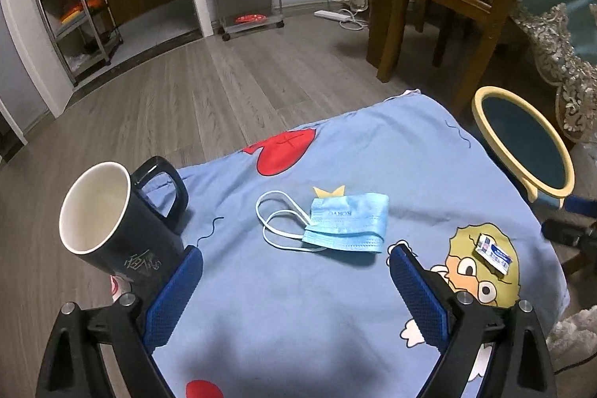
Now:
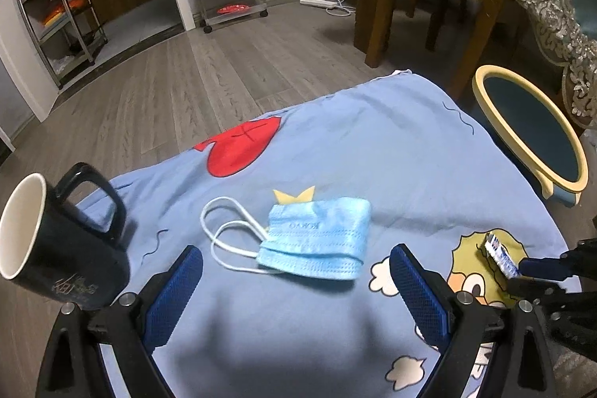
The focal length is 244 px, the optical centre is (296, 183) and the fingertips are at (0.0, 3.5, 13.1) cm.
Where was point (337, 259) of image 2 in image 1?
[366, 237]
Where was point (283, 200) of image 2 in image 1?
[321, 195]
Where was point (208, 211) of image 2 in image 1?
[261, 202]
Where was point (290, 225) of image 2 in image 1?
[329, 213]
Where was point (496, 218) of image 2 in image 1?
[486, 215]
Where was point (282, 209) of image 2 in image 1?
[322, 201]
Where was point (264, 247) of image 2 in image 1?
[308, 229]
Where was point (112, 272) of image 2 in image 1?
[170, 252]
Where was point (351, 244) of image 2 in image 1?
[376, 225]
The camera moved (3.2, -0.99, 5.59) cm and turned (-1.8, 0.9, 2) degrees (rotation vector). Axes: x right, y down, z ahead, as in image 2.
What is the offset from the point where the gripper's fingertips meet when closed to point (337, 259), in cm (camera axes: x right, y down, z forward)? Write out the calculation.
Match in image 1: (366, 237)
Lens distortion: small
Corrected for the turn = (366, 237) rotated by (1.8, -0.9, -2) degrees = (363, 226)
Parallax in y = 226 - 259 = -33 px
Pixels from centre = 226 - 183 = 43 px
Depth = (focal length * move down - pixels from centre * move ahead) / parallax = (244 * (-0.99) - 43 * 5.59) / (-33) = (-241.56 - 240.37) / (-33) = -481.93 / (-33) = 14.6 cm
Right of the camera: about 2.6 cm
Down from the camera: about 4.8 cm
Offset = (right, down, depth) - fingertips = (2.6, 4.8, 14.6) - (0.0, 3.5, 13.1) = (2.6, 1.3, 1.5) cm
Between the fingers? maybe
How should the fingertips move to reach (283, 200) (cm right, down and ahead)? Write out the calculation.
Match in image 1: (321, 195)
Lens distortion: small
Corrected for the turn = (321, 195) rotated by (1.8, -0.9, -2) degrees = (317, 187)
Parallax in x = 317 - 283 = 34 px
Pixels from centre = 317 - 296 = 21 px
Depth = (focal length * move right - pixels from centre * move ahead) / parallax = (244 * 3.2 - 21 * 5.59) / 34 = (780.8 - 117.39) / 34 = 663.41 / 34 = 19.5 cm
Right of the camera = (x - centre x) * depth / focal length = (283 - 296) * 19.5 / 244 = -1.0 cm
Down from the camera = (y - centre y) * depth / focal length = (200 - 183) * 19.5 / 244 = 1.4 cm
Offset = (right, down, depth) - fingertips = (-1.0, 1.4, 19.5) - (0.0, 3.5, 13.1) = (-1.0, -2.1, 6.4) cm
Between the fingers? no
